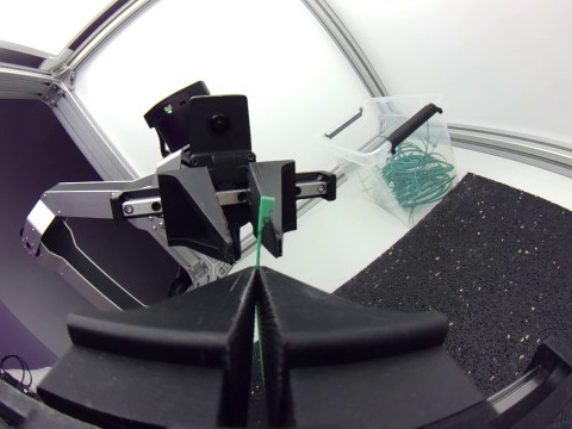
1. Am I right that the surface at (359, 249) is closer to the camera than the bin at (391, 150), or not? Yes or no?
no
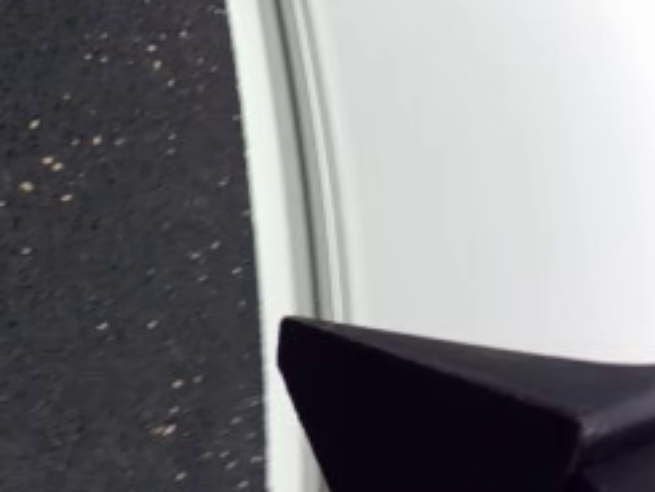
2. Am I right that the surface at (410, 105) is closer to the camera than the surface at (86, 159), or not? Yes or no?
no
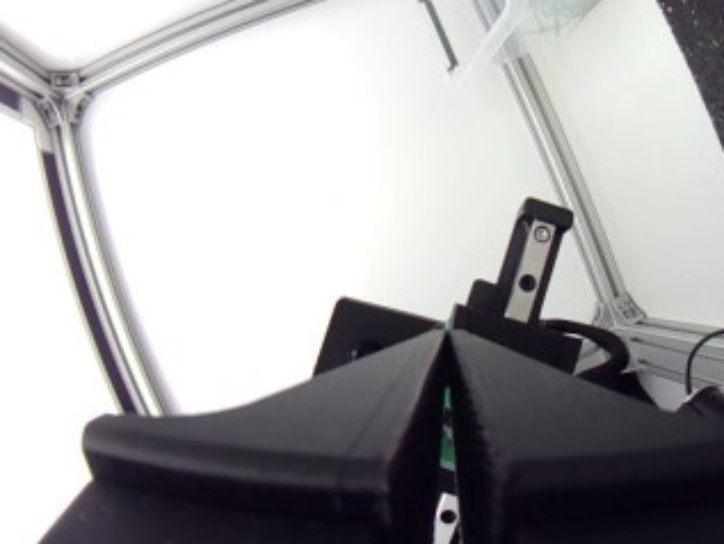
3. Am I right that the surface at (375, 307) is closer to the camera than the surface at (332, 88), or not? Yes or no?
yes
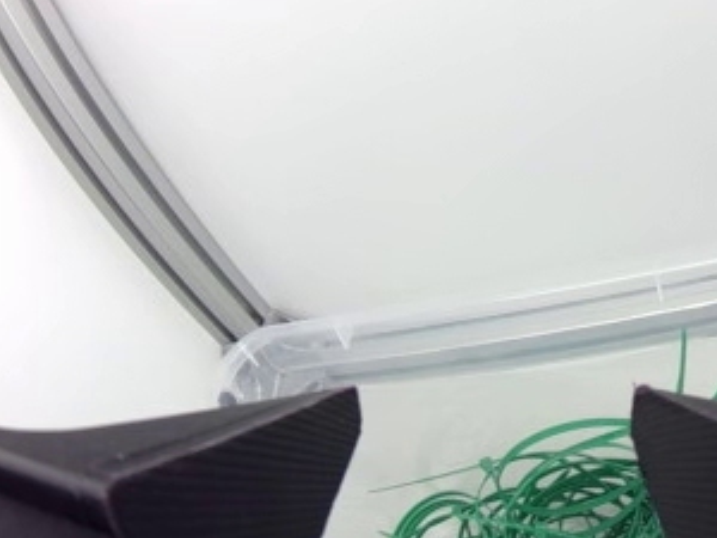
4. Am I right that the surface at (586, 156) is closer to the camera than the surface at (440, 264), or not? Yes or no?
yes
